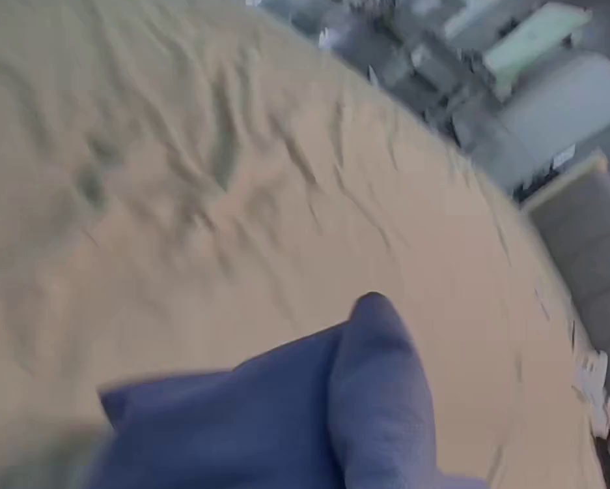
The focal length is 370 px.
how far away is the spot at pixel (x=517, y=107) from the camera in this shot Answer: 126.9 in.
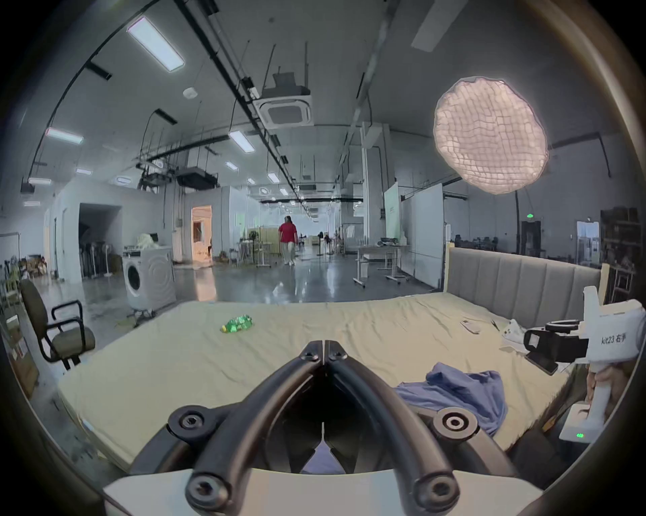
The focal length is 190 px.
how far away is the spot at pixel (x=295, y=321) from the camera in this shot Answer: 37.5 in.
